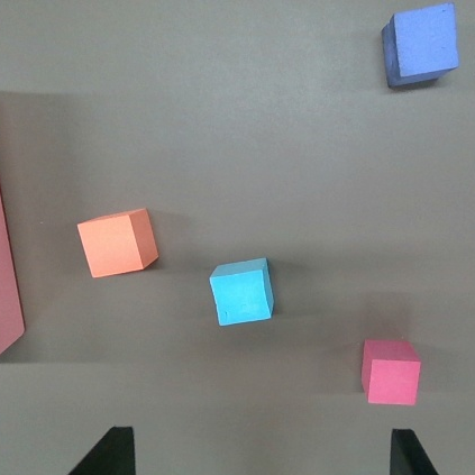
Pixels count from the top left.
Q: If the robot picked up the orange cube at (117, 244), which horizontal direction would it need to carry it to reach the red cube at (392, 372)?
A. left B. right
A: B
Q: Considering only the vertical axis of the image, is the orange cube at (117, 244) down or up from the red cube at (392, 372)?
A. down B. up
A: B
